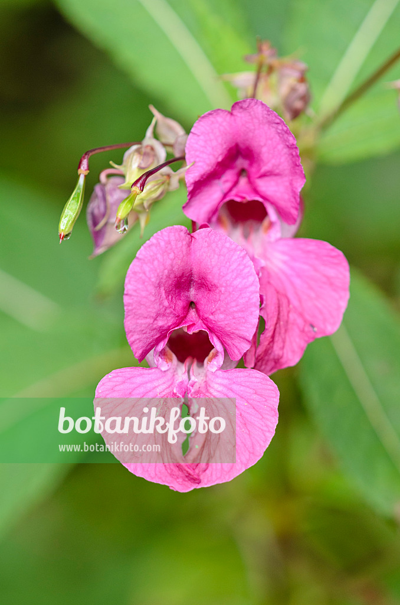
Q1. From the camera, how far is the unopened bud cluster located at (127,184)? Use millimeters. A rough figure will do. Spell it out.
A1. One hundred twenty-four millimetres

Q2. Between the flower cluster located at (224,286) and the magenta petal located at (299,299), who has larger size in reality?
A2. The flower cluster

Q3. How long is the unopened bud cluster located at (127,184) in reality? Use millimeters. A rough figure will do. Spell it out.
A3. Twenty-five millimetres

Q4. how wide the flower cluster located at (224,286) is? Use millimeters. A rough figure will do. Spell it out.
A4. Thirty-six millimetres

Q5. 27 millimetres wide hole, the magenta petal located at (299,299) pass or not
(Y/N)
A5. Y

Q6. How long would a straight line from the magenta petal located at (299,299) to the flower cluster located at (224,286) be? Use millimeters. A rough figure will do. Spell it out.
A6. Thirteen millimetres

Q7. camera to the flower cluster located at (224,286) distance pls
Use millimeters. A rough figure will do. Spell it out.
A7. One hundred fifteen millimetres

